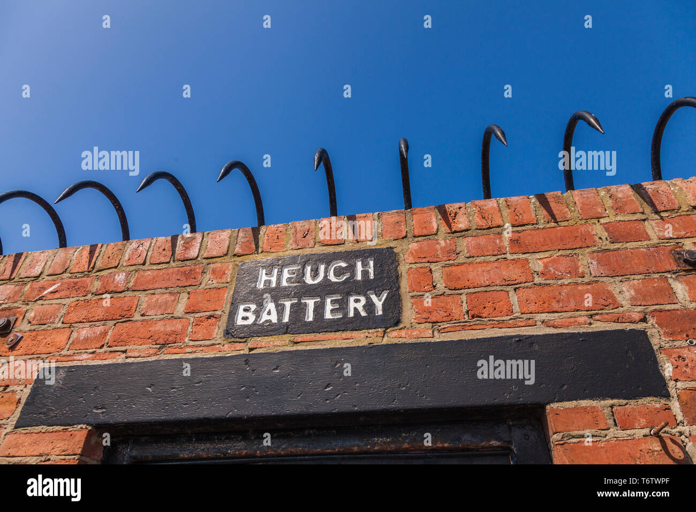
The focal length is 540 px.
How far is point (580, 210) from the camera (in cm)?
131.7
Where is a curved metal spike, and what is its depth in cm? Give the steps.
Position in the image: (569, 141)
Edges: (566, 191), (584, 110)
Size in pixels = sqrt((584 - 566)^2 + (191 - 110)^2) = 83 px
True size ≈ 20.0 cm
Depth = focal length * true size / size in pixels = 540 * 20.0 / 83 = 130.1 cm
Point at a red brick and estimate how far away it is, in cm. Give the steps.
Position in the image: (623, 452)
Edges: (553, 453), (684, 451)
Size in pixels = sqrt((684 - 553)^2 + (453 - 451)^2) = 131 px
True size ≈ 24.5 cm
Depth = focal length * true size / size in pixels = 540 * 24.5 / 131 = 101.0 cm
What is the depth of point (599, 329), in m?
1.14
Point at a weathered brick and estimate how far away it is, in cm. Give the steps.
Position in the image: (566, 298)
Edges: (517, 299), (615, 296)
Size in pixels = sqrt((615 - 517)^2 + (299 - 296)^2) = 98 px
True size ≈ 21.5 cm
Depth = focal length * true size / size in pixels = 540 * 21.5 / 98 = 118.5 cm
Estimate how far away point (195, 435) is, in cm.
122.3
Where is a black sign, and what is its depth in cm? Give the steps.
Position in the image: (315, 293)
Edges: (232, 303), (397, 284)
Size in pixels = sqrt((397 - 232)^2 + (303 - 284)^2) = 166 px
True size ≈ 40.5 cm
Depth = focal length * true size / size in pixels = 540 * 40.5 / 166 = 131.7 cm
